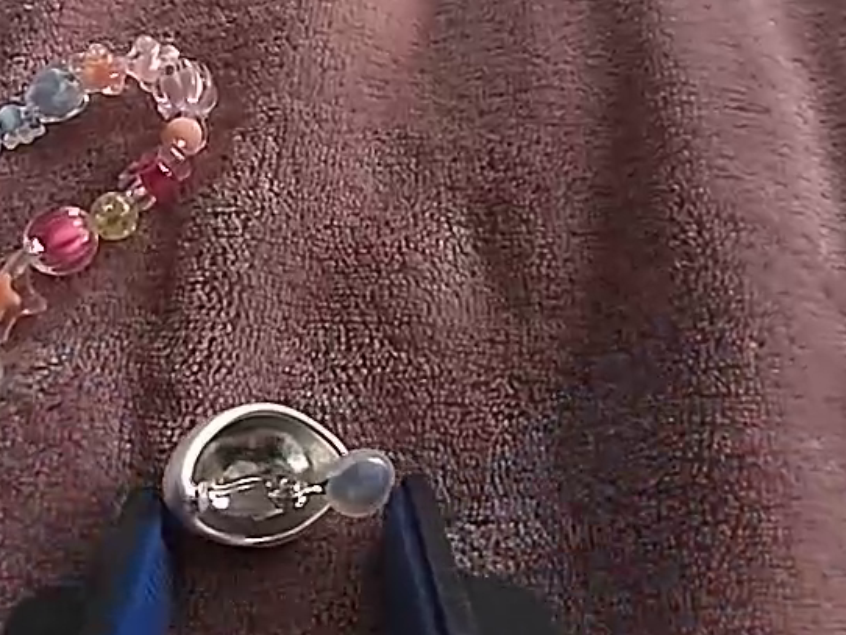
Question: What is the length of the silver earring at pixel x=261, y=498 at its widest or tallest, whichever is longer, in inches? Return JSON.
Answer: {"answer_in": 1.2}

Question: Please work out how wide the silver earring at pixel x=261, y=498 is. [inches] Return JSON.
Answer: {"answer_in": 0.7}

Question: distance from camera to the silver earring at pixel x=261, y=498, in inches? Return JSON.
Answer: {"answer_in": 4.7}

